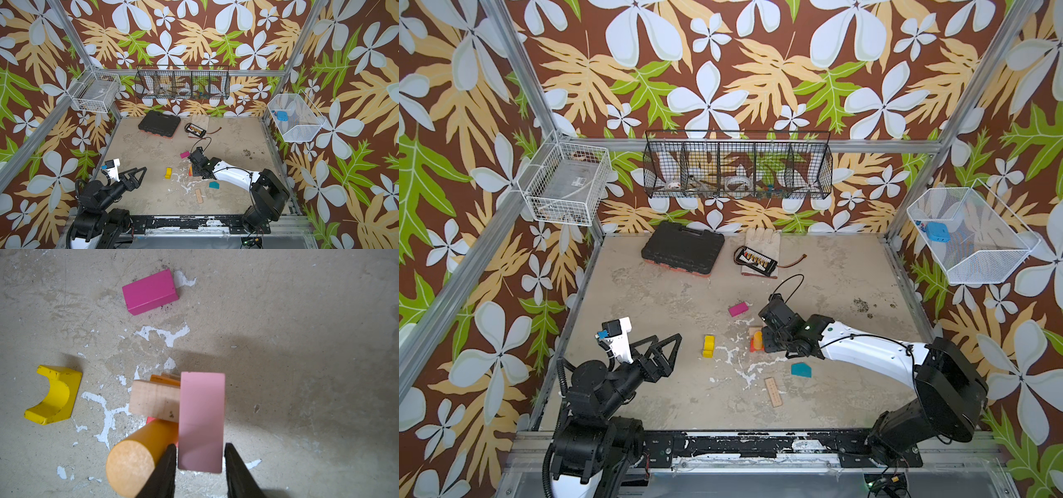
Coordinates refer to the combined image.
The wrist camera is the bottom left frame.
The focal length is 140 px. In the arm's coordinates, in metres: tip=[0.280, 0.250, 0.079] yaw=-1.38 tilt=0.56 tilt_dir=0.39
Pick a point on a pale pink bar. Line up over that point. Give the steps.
Pale pink bar: pixel (200, 421)
Going straight down, the gripper lands at: (197, 453)
Offset right in the image ~ 0.003 m
Offset up in the image ~ 0.022 m
Image right, in the arm's axes = (cos(yaw), sin(yaw)) = (cos(-1.38), sin(-1.38)) = (0.190, -0.982)
Image up, in the arm's axes = (-sin(yaw), cos(yaw)) = (0.982, 0.190)
Move = offset right * image right + offset up * image up = 0.003 * (0.190, -0.982) + 0.022 * (0.982, 0.190) = (0.022, 0.001) m
Goal = tip + move = (0.280, 0.250) + (0.022, 0.001) = (0.302, 0.251) m
Distance to move = sqrt(0.022**2 + 0.001**2) = 0.022 m
Lined up before moving (within 0.02 m)? 0.022 >= 0.02, so no
